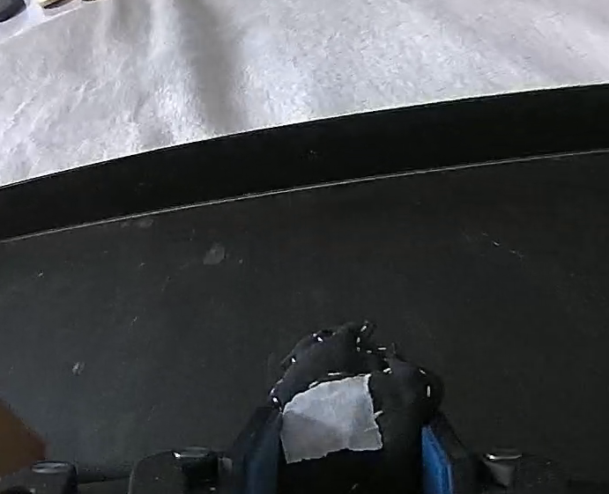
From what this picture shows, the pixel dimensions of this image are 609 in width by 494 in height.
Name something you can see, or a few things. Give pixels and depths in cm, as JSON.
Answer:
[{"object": "small black stitched soft toy", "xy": [360, 380], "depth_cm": 12.8}]

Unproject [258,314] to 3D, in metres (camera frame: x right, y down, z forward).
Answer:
(-0.018, 0.026, 0.254)

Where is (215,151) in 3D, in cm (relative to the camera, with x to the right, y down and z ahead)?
(-3.9, -4.2, 28.5)

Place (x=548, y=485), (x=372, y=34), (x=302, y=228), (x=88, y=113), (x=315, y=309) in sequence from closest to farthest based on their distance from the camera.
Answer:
(x=548, y=485) < (x=315, y=309) < (x=302, y=228) < (x=372, y=34) < (x=88, y=113)

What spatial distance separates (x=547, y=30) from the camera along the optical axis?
1.064ft

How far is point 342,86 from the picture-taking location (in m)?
0.346

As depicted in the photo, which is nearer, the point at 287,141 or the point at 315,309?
the point at 315,309

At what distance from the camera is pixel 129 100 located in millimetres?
403

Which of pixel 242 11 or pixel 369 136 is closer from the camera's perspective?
pixel 369 136

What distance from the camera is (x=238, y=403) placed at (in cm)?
23.0

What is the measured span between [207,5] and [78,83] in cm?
10.9

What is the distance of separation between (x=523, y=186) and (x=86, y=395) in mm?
197

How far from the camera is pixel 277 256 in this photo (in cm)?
27.0

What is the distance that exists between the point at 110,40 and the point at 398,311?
1.140ft

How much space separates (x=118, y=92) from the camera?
1.359 feet

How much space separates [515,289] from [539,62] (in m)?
0.142

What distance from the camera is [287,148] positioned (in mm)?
279

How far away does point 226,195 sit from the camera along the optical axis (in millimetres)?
299
